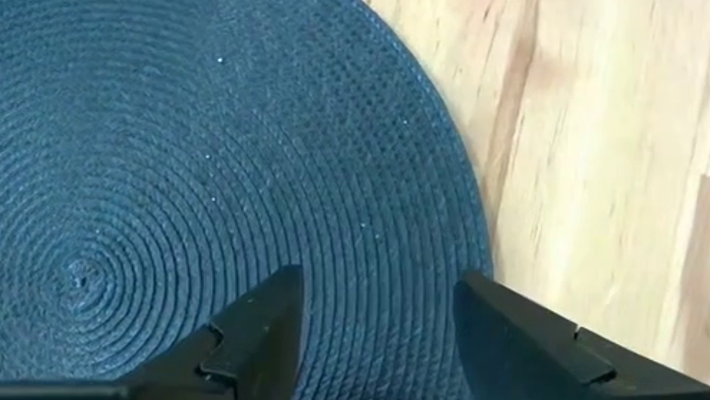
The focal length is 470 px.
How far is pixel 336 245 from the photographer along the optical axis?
8.47 inches

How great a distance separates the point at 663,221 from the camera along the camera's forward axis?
211 mm

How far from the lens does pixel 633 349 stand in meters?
0.205

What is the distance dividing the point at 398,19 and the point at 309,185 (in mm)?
92

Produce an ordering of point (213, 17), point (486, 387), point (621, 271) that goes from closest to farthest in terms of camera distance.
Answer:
1. point (486, 387)
2. point (621, 271)
3. point (213, 17)

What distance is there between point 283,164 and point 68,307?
124mm

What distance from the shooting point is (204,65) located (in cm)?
22.9

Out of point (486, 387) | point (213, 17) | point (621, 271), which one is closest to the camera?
point (486, 387)

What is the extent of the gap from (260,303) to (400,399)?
14.7 centimetres

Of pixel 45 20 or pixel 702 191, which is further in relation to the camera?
pixel 45 20

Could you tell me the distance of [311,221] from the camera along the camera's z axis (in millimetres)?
217

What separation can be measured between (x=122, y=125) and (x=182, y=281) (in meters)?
0.083

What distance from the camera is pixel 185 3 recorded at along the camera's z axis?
9.17 inches

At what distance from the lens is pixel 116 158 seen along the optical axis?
225mm

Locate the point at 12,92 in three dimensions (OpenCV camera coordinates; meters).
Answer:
(-0.175, -0.055, 0.231)

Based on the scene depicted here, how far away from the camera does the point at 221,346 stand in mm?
66

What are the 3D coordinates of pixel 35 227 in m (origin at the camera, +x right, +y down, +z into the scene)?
(-0.158, 0.013, 0.222)

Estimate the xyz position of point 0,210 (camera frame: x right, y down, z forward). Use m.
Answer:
(-0.176, 0.005, 0.224)

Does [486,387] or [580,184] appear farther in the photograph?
[580,184]

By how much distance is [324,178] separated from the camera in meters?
0.219

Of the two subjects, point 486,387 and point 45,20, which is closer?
point 486,387

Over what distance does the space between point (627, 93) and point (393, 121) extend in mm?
109

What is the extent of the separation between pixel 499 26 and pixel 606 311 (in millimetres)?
141
